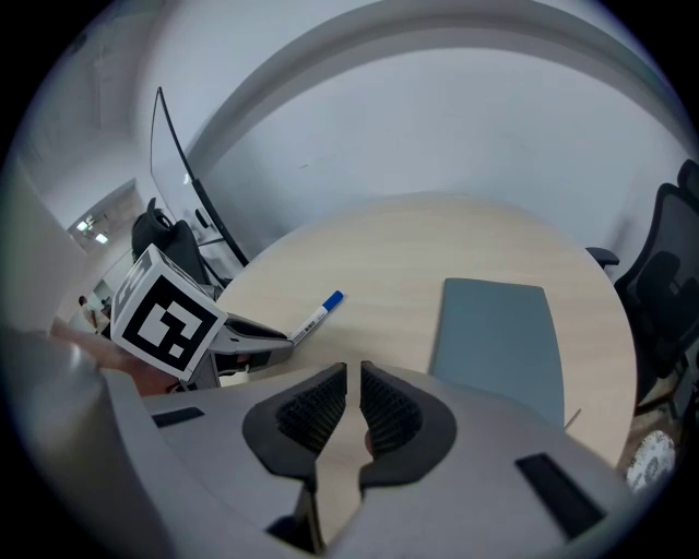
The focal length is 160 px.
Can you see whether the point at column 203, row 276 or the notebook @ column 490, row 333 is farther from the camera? The point at column 203, row 276.
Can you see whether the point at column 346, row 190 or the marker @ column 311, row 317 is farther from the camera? The point at column 346, row 190.
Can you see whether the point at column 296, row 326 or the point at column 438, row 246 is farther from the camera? The point at column 438, row 246.
